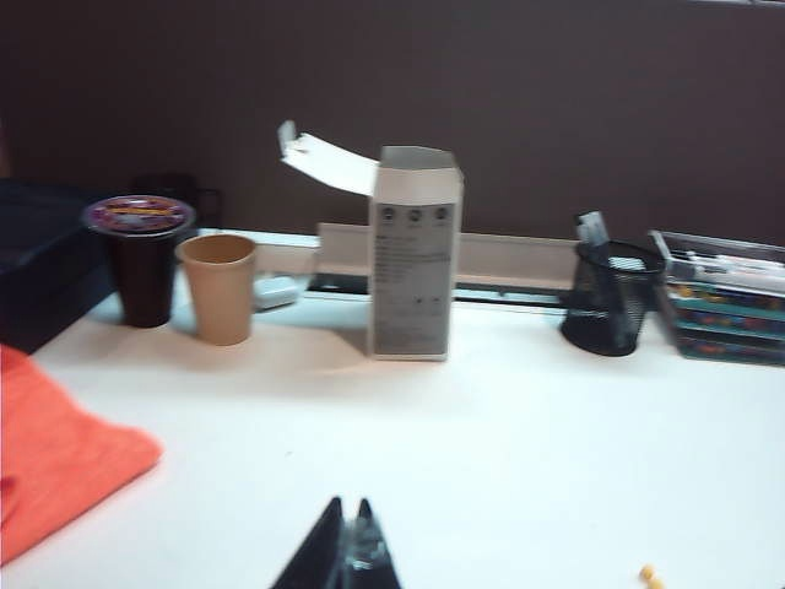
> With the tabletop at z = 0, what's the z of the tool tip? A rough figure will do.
228 mm
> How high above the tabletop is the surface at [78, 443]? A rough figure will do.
15 mm
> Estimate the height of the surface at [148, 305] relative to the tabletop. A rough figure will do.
30 mm
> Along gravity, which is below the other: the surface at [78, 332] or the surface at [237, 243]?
The surface at [78, 332]
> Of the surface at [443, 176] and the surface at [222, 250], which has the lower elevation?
The surface at [222, 250]
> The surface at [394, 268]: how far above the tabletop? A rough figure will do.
102 mm
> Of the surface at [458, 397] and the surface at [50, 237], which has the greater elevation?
The surface at [50, 237]
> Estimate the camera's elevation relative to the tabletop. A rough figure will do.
304 mm
